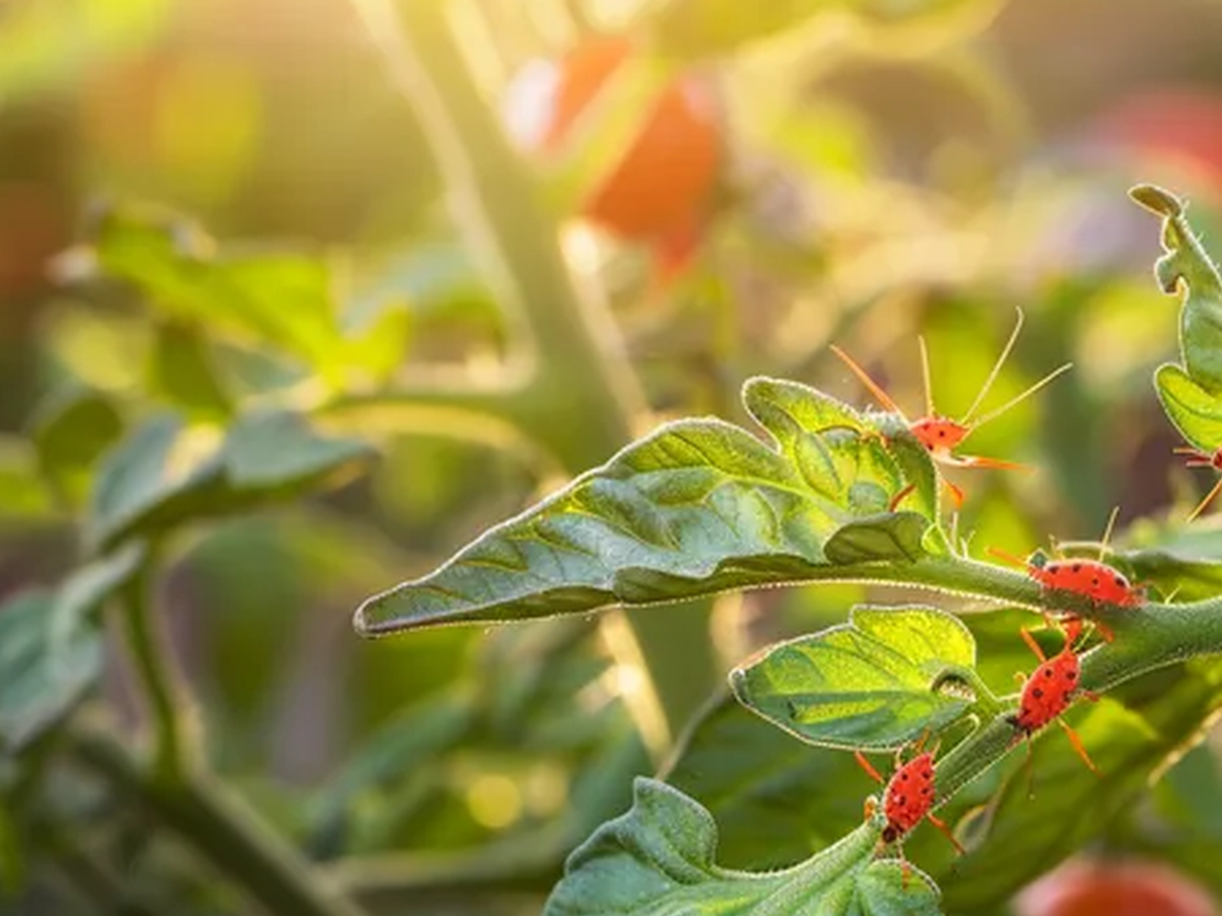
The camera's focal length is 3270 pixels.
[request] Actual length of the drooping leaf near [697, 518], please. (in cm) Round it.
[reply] The span of the drooping leaf near [697, 518] along its longest direction is 7 cm.
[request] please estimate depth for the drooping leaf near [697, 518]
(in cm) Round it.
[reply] The depth of the drooping leaf near [697, 518] is 40 cm.
